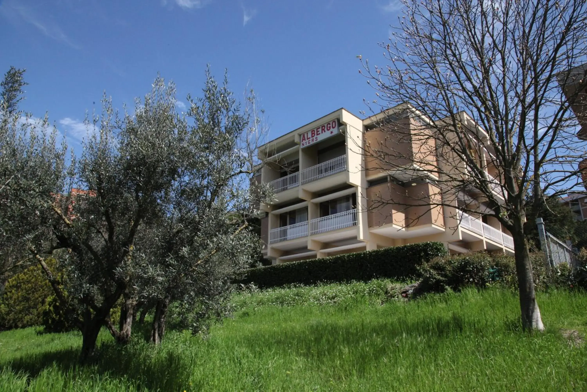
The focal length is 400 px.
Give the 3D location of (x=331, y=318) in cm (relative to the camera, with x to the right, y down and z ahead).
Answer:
(96, 308, 1015)

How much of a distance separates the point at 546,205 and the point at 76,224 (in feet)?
24.3

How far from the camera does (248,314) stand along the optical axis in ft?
42.7

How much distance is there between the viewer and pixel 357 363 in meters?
6.05

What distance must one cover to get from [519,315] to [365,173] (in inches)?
618

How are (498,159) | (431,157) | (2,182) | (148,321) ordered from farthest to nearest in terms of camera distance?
1. (431,157)
2. (148,321)
3. (498,159)
4. (2,182)

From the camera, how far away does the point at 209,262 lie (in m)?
5.93

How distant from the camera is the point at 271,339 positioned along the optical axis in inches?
319

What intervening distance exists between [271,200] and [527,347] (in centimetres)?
448

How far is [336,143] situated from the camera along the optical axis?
2564 centimetres

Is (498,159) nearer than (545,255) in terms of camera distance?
Yes

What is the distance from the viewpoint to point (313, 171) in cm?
2438

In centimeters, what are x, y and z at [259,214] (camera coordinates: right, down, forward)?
(-59, 32, 689)

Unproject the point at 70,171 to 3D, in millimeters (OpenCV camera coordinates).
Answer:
(-3819, -414, 6887)

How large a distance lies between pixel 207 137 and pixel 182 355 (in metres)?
3.70

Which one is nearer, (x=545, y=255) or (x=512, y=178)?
(x=512, y=178)

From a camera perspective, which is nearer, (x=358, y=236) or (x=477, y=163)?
(x=477, y=163)

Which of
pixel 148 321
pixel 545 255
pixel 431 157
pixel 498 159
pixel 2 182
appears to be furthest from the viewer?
pixel 431 157

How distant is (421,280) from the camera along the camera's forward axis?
457 inches

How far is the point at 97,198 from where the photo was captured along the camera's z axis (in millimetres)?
6492

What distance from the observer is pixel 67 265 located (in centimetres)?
677

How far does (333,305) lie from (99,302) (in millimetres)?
6582

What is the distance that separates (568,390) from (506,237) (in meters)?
24.0
